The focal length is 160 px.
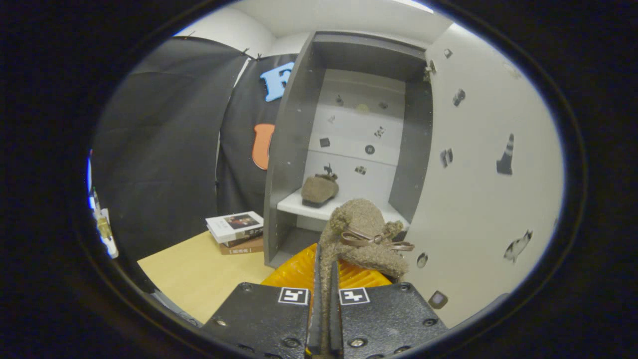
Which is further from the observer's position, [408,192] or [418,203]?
[408,192]

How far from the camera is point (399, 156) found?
0.549 meters

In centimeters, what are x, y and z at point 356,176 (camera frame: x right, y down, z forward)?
(12.0, -4.2, 59.8)

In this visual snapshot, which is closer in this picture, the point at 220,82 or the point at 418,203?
the point at 418,203

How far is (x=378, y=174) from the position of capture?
22.98 inches

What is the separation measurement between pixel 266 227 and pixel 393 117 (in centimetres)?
61.8

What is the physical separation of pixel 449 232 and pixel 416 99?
472 mm

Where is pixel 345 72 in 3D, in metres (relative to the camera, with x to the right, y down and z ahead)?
(0.096, -0.573, 0.543)

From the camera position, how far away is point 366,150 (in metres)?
0.577

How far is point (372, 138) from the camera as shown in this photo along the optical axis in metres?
0.569

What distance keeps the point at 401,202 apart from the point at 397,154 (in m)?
0.224

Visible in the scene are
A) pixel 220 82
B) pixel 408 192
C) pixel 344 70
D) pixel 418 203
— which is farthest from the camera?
pixel 220 82

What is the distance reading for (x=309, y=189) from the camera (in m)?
0.399

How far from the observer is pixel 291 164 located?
456 mm

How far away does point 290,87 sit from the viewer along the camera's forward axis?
0.295 m

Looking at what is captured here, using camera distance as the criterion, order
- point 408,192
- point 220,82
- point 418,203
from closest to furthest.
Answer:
point 418,203 < point 408,192 < point 220,82

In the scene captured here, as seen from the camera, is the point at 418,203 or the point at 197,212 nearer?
the point at 418,203

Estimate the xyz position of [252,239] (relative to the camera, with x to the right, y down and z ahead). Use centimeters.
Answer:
(-30.1, 26.1, 61.5)

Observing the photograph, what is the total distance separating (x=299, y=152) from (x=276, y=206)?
0.207 m

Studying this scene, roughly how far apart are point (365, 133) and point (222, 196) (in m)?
0.924

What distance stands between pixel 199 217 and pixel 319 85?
104.9 cm

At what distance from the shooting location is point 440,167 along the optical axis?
10.69 inches

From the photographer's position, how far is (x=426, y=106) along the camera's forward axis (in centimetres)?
33.9
